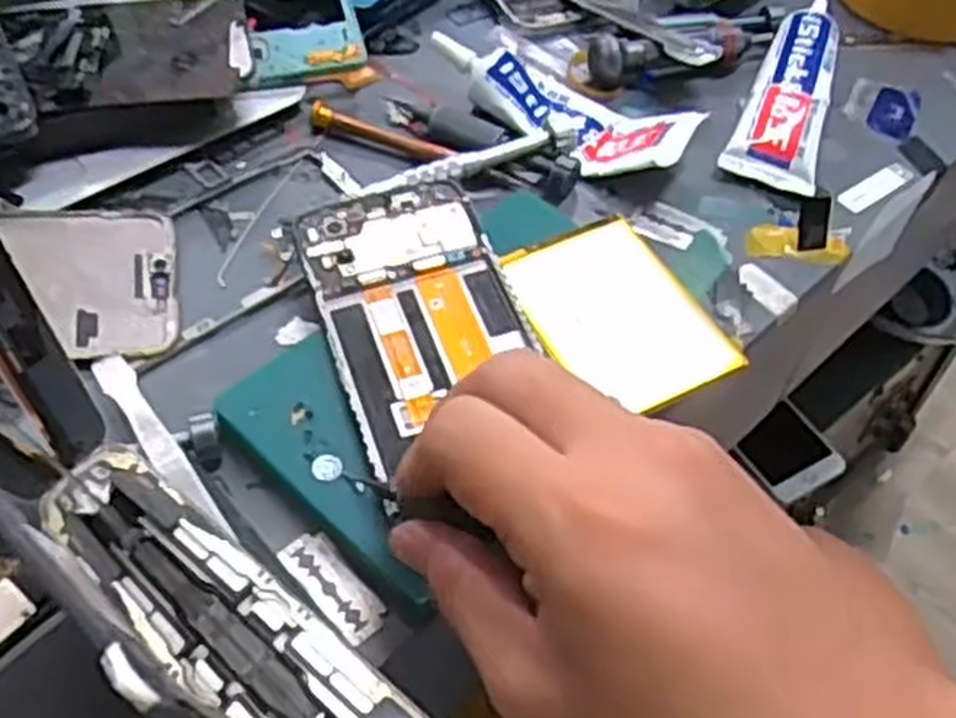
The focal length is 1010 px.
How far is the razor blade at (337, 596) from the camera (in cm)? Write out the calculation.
Edges: (294, 539), (375, 633)
Actual span ≈ 4.1 cm
Span in pixels = √((375 − 294)² + (633 − 539)²) = 124 px
Distance from the camera = focal length × actual span / span in pixels = 1010 × 4.1 / 124 = 33.4 cm
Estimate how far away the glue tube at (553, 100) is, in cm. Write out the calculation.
Edges: (430, 35), (703, 122)
Actual span ≈ 13.1 cm
Span in pixels = √((703 − 430)² + (122 − 35)²) = 287 px
Distance from the camera = focal length × actual span / span in pixels = 1010 × 13.1 / 287 = 46.1 cm
